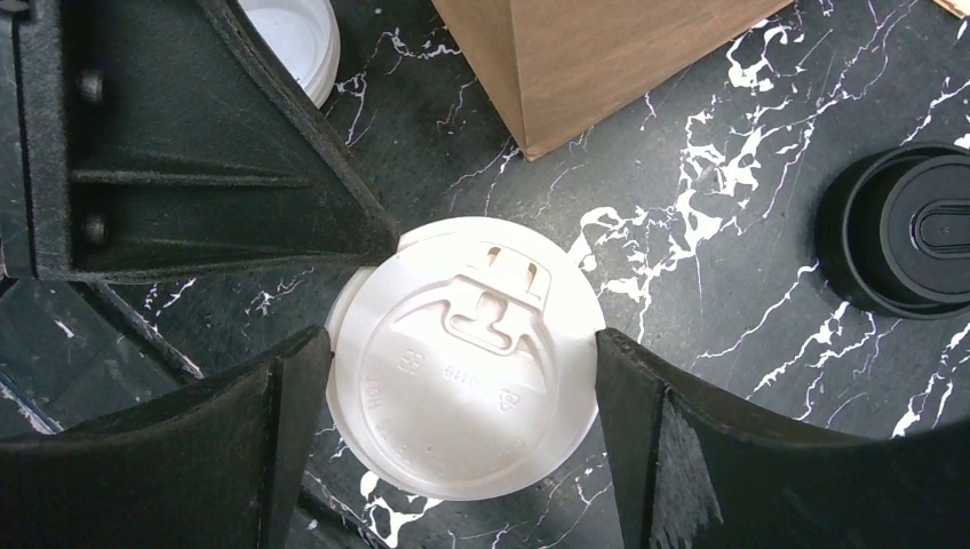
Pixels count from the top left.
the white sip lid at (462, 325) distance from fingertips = 0.6 cm
